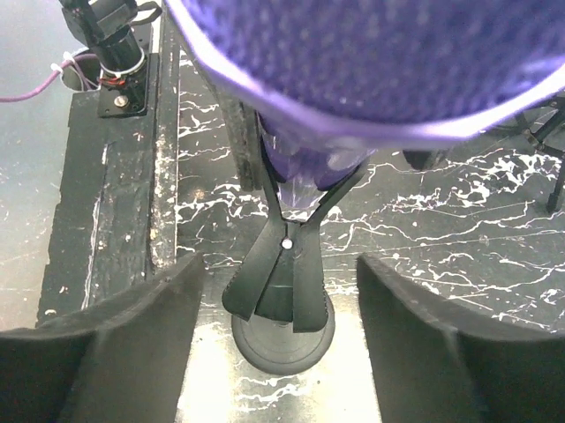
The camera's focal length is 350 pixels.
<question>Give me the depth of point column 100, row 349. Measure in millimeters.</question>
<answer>65 millimeters.</answer>
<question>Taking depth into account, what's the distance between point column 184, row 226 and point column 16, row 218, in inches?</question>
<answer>8.6 inches.</answer>
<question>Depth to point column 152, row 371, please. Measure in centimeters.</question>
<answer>9.0 centimeters.</answer>
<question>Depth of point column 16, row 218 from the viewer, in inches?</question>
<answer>17.1 inches.</answer>
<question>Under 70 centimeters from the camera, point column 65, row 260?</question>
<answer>Yes.</answer>
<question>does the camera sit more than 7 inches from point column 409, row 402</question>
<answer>No.</answer>
